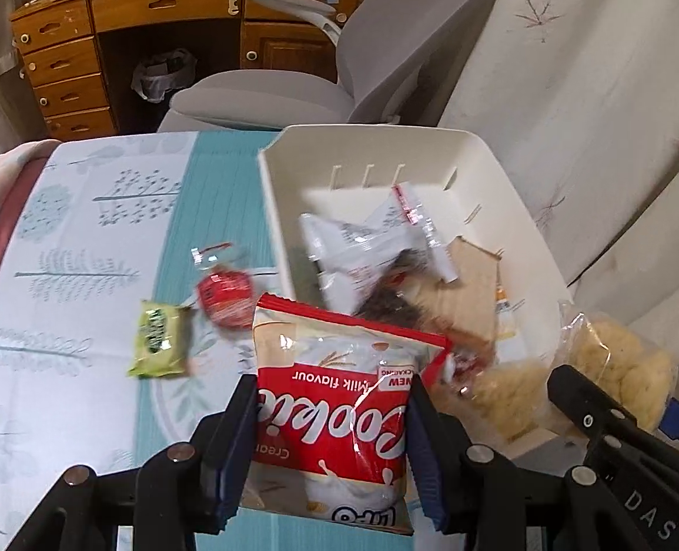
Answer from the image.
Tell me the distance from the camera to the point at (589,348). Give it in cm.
Around 13.8 centimetres.

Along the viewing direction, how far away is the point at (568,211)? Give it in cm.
Around 36.3 centimetres.

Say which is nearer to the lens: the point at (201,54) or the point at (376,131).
The point at (376,131).

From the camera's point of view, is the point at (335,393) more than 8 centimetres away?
Yes.

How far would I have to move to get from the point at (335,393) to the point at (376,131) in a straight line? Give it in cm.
Around 30.1 centimetres.

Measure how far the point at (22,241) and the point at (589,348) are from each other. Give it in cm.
Around 51.2 centimetres.

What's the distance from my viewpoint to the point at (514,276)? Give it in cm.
Around 34.6 centimetres.

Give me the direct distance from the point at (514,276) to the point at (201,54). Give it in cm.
Around 155.8 centimetres.

